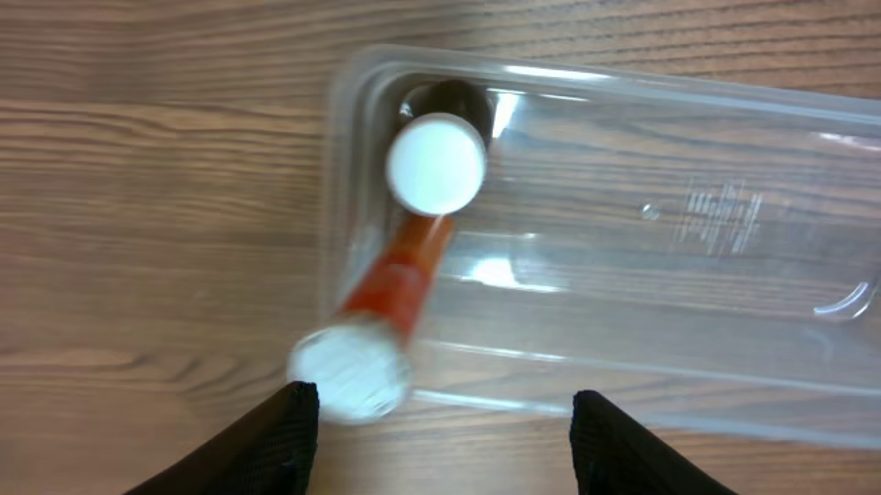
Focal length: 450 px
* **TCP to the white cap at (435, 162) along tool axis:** 59 mm
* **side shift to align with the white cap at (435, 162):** left 1 mm
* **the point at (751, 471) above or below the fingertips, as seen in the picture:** below
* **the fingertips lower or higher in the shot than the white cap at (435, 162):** lower
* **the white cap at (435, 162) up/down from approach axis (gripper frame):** up 37 mm
